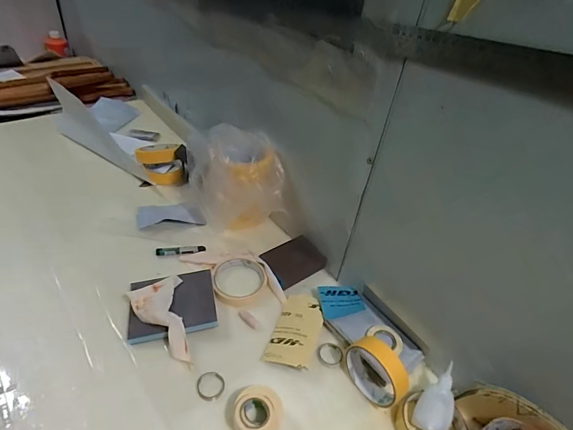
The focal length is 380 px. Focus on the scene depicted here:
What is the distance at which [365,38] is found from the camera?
442mm

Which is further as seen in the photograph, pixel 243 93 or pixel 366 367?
pixel 243 93

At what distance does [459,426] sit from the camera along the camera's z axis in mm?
475

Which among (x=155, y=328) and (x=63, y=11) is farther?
(x=63, y=11)

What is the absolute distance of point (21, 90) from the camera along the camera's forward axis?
3.595ft

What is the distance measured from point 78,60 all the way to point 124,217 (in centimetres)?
93.1

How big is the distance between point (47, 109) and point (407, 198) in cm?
100.2

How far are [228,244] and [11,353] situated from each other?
33.7 cm

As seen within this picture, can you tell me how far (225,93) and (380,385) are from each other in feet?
4.294

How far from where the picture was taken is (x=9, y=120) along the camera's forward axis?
947mm

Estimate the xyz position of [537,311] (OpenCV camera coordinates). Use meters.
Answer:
(0.362, 0.139, 0.550)

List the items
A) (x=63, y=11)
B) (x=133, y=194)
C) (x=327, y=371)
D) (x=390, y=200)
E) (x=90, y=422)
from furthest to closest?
(x=63, y=11), (x=133, y=194), (x=390, y=200), (x=327, y=371), (x=90, y=422)

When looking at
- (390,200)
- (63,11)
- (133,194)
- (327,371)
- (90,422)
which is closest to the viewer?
(90,422)

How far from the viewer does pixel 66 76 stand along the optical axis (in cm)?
121.1

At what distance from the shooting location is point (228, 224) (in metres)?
0.690

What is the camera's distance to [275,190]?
66.9cm

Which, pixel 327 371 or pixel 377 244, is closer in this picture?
pixel 327 371

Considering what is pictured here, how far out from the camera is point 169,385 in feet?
1.568

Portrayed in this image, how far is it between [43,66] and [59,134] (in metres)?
0.588

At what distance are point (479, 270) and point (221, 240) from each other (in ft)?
1.378

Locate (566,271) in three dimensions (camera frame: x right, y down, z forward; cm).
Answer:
(37.9, 7.7, 51.6)

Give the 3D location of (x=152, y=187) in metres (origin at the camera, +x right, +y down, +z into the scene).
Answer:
(-0.278, -0.058, 0.792)

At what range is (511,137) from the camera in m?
0.449
